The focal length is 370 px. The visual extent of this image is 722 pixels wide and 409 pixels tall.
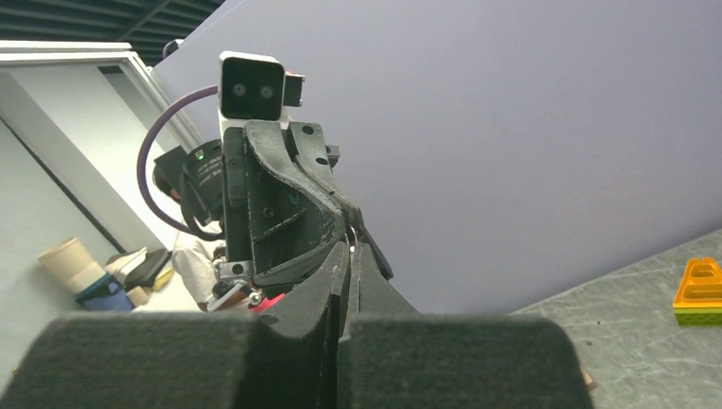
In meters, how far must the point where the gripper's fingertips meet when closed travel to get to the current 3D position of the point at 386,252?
0.743

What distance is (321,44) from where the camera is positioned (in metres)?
0.725

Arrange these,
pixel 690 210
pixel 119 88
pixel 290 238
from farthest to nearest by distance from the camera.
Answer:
1. pixel 119 88
2. pixel 690 210
3. pixel 290 238

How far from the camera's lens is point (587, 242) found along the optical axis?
32.74 inches

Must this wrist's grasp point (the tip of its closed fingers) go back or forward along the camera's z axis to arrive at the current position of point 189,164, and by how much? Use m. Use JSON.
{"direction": "forward", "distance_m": 0.158}

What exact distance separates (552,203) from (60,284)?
3009 millimetres

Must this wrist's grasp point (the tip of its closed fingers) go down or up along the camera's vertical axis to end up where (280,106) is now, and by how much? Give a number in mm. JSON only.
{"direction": "up", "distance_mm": 88}

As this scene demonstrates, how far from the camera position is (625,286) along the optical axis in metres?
0.766

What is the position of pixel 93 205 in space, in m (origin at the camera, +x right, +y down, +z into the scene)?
(-2.202, 0.024, 2.934)

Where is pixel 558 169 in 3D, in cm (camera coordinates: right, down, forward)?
(40.2, -7.1, 77.7)

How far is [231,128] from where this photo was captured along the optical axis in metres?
0.235

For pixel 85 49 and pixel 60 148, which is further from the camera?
pixel 60 148

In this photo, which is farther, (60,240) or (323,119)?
(60,240)

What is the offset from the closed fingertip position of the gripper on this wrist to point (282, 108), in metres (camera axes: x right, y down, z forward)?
(-0.056, -0.087, 0.119)

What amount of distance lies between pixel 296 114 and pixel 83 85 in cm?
329.8

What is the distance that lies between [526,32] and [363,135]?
367 millimetres

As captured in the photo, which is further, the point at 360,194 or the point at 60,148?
the point at 60,148

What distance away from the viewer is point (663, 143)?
741 mm

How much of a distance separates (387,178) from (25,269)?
272.9 cm

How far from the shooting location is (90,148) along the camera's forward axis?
2857mm

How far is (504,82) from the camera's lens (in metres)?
0.723

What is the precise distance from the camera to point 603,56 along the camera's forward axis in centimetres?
69.2

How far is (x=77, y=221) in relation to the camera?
9.183ft

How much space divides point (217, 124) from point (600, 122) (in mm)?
789

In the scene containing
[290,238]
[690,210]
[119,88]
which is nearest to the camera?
[290,238]

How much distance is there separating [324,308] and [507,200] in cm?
79.8

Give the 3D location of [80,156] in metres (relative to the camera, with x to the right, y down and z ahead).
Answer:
(-2.203, -0.356, 2.804)
